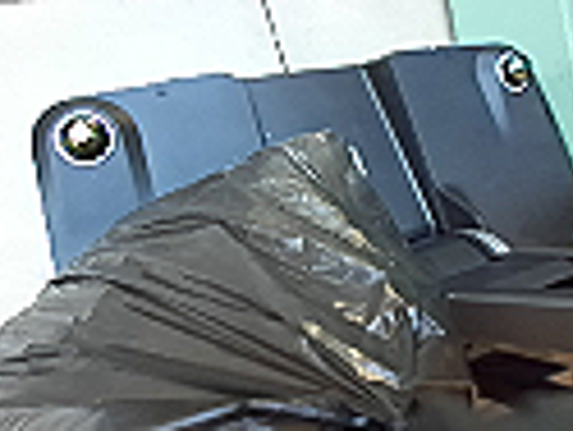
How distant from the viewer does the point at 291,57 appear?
2.595 ft

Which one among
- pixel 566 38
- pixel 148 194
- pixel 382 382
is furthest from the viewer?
pixel 566 38

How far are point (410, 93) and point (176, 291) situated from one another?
0.46 meters

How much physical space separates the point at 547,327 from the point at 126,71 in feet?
2.32

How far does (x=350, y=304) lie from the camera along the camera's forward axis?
151mm

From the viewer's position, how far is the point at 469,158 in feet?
1.72

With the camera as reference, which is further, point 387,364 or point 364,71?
point 364,71

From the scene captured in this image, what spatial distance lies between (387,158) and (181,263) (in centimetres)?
41.5

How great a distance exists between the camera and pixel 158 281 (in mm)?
153

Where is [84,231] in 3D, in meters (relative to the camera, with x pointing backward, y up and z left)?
(-0.393, -0.015, 0.187)

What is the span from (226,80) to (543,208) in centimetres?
43.3

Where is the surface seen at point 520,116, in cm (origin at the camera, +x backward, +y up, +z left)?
(-55.7, 13.5, -32.0)

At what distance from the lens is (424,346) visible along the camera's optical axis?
157 millimetres

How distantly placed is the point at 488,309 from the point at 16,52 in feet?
2.49

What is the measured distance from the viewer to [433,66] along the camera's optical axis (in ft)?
1.77

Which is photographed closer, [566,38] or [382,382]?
[382,382]

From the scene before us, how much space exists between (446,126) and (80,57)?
0.58 m

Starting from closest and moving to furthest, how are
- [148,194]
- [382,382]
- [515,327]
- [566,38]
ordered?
[382,382], [515,327], [148,194], [566,38]

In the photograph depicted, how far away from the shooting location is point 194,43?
744 millimetres

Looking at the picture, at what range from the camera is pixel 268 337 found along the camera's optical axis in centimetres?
13.9

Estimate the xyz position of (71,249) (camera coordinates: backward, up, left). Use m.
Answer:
(-0.387, -0.031, 0.196)

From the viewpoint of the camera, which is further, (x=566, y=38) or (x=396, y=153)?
(x=566, y=38)

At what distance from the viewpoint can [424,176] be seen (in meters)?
0.51
